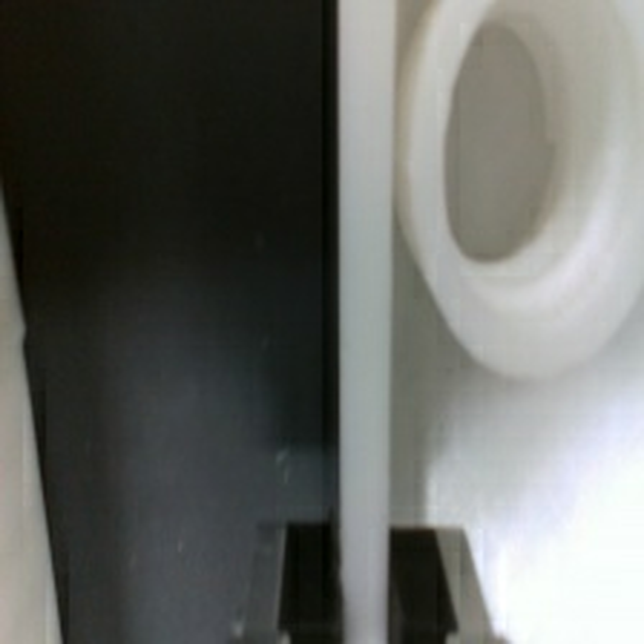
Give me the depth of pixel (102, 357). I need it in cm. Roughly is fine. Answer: It's roughly 10 centimetres from the lens.
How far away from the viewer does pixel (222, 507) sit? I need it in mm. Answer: It's 106 millimetres away.
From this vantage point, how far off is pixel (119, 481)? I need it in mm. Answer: I'd say 105 millimetres.
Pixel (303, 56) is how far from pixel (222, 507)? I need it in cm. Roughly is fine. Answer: About 6 centimetres, straight-line.
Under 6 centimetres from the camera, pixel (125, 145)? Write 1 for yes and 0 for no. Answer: 0
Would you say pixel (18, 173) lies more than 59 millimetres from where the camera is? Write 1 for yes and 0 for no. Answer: 1
